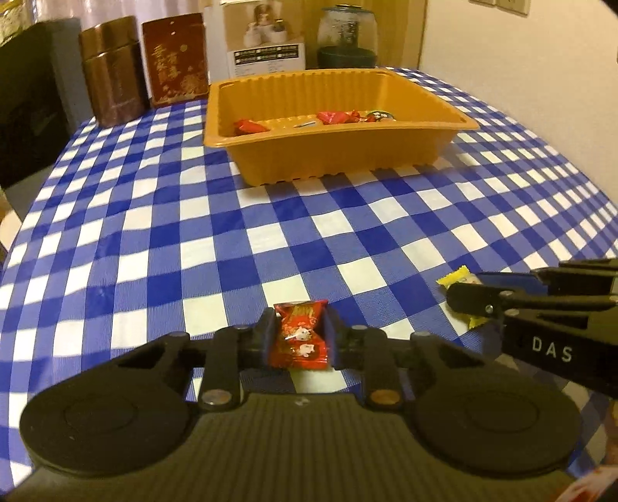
I wonder if the point at (472, 170) is further away from the camera than the point at (252, 261). Yes.
Is the point at (538, 272) out past 20 cm from the camera? No.
If I drew a straight line from the point at (472, 170) to the point at (202, 324), how long would it be? About 33.6 cm.
how far is it the point at (420, 83) to the point at (469, 458) About 71.0 cm.
Taking 2 cm as the threshold, is the point at (469, 458) beyond it from the camera? Yes.
which one is more distant the point at (202, 324) or the point at (201, 104) The point at (201, 104).
Can you estimate how far the point at (201, 104) is from the point at (538, 272)? About 51.9 cm.
The point at (420, 83) is how far from the camera? About 55.6 cm.
